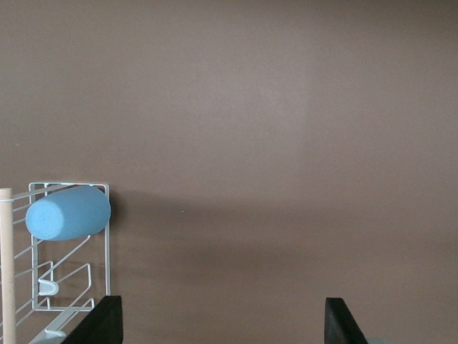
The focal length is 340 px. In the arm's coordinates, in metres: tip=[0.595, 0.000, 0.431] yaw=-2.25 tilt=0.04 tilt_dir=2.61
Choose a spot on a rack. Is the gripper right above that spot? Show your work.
Rack: at (46, 285)
Going straight down, the gripper lands at: (240, 177)
Error right in the image: about -0.257 m
Error up in the image: about -0.116 m
Image right, in the arm's axes = (cos(yaw), sin(yaw)) = (cos(-2.25), sin(-2.25)) = (-0.628, -0.778)
Image up, in the arm's axes = (-sin(yaw), cos(yaw)) = (0.778, -0.628)
Move = error right * image right + error up * image up = -0.257 * (-0.628, -0.778) + (-0.116) * (0.778, -0.628) = (0.071, 0.273) m
New position = tip + move = (0.595, 0.000) + (0.071, 0.273) = (0.666, 0.273) m
Distance to move = sqrt(0.071^2 + 0.273^2) = 0.282 m
Lined up (within 0.02 m)? 0.282 >= 0.02, so no
